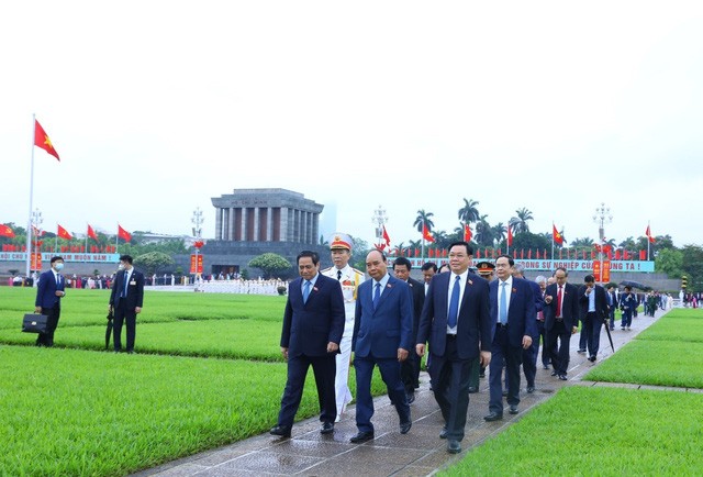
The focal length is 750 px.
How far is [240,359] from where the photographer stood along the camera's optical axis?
40.5 ft

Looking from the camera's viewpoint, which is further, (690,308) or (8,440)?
(690,308)

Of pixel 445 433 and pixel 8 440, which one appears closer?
pixel 8 440

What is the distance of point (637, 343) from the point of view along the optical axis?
59.8 ft

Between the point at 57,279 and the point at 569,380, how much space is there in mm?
9076

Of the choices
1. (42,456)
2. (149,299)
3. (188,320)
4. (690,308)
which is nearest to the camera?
(42,456)

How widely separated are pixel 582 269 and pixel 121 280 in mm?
65542

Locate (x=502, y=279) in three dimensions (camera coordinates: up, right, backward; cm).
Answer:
(-48, 177, -883)

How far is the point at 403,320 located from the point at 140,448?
2.53 metres

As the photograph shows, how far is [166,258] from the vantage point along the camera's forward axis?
7894cm

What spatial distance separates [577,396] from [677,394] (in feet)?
4.19

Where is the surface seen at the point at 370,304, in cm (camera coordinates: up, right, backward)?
(-62, 18, -698)

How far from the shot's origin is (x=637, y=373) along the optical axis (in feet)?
37.4

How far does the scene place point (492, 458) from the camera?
5.70 metres

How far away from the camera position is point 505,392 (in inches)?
379

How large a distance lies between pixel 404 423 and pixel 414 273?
7283 centimetres

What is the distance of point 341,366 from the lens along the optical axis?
7.63 m

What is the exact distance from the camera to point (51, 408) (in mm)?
7000

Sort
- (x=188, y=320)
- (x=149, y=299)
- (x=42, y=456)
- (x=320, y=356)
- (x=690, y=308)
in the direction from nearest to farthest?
(x=42, y=456)
(x=320, y=356)
(x=188, y=320)
(x=149, y=299)
(x=690, y=308)

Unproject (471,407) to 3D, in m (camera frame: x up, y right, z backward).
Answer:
(-1.95, 1.39, -8.72)

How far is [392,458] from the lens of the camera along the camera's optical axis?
599cm

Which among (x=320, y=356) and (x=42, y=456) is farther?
(x=320, y=356)

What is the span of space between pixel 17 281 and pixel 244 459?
59.5 m
